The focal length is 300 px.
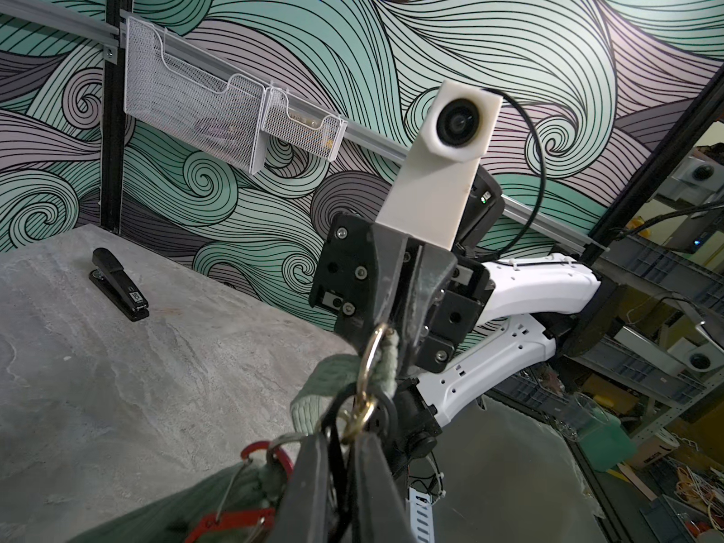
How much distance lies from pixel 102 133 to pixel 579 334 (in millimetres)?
956

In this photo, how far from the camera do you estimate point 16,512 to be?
0.916 ft

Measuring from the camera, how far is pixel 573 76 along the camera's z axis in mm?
570

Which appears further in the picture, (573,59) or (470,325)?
(573,59)

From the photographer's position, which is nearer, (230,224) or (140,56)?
(140,56)

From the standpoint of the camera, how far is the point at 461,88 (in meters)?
0.163

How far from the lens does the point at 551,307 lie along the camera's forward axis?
41.2 centimetres

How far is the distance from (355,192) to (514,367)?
17.20 inches

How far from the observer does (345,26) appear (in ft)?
1.833

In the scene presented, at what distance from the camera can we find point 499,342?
0.455m

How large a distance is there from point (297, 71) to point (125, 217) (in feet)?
1.815

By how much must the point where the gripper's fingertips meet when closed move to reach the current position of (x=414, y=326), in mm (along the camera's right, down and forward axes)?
(29, -30, 36)

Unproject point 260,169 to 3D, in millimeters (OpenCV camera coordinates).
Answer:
(-214, -197, 620)

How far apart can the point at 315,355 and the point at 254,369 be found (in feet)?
0.476

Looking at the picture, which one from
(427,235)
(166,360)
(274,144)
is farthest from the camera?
(274,144)

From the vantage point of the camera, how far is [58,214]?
1.968 feet

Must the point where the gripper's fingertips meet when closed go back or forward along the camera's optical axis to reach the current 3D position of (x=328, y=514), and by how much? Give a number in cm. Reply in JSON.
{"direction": "back", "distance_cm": 1.9}

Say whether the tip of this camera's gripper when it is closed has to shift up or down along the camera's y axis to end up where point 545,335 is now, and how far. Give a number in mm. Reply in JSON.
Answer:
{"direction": "down", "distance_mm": 31}

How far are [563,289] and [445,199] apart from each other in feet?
0.986

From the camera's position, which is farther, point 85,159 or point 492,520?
point 85,159

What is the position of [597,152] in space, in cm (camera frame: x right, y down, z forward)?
(43.8, -20.9, 61.3)

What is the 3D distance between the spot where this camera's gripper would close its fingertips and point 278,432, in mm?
448

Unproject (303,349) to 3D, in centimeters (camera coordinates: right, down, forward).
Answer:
(-13.0, 16.0, 65.7)

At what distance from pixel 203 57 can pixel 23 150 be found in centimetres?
35.4

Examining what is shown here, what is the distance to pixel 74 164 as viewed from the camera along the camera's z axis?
1.956ft

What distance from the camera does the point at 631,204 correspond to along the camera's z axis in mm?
627

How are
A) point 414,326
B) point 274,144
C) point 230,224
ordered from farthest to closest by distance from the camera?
point 230,224, point 274,144, point 414,326
